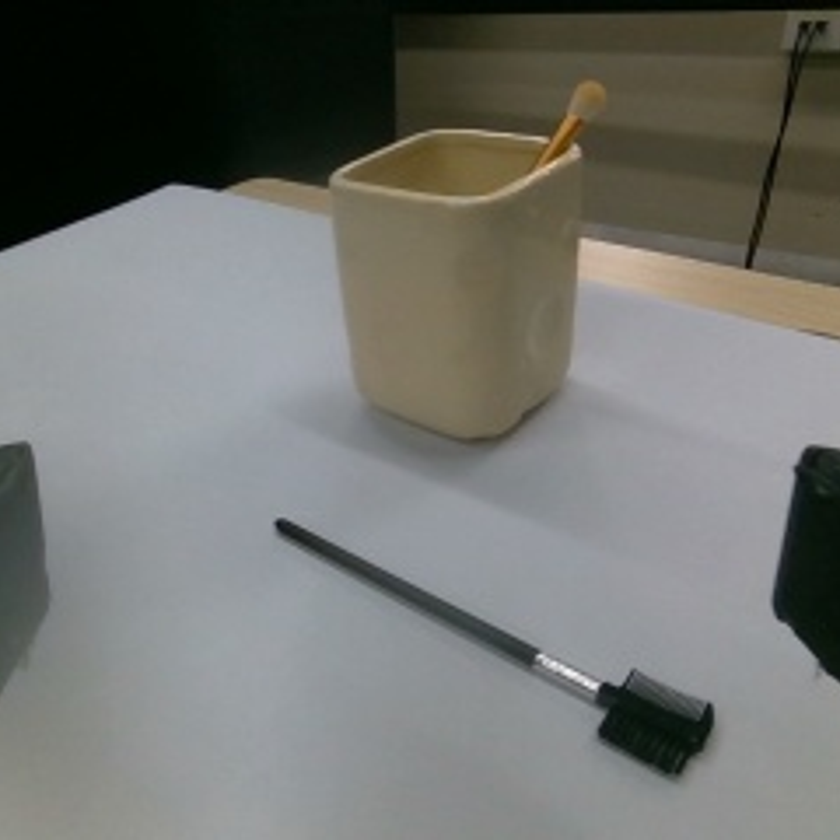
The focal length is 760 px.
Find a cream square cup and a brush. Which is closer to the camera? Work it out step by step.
Cream square cup: at (456, 222), depth ≈ 26.7 cm
Brush: at (656, 722), depth ≈ 20.8 cm
Comparison: 20.8 < 26.7
Closer: brush
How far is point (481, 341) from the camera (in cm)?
29.4
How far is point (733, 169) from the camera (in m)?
1.350
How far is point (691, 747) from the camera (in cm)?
20.3
